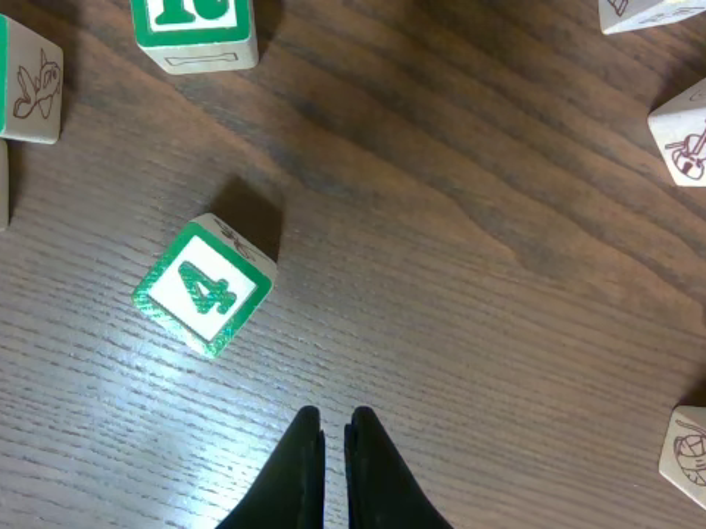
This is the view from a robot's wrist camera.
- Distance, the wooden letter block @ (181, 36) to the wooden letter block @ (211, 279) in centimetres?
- Roughly 6.5 cm in a straight line.
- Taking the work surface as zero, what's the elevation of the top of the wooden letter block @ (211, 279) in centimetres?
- It reaches 3.0 cm.
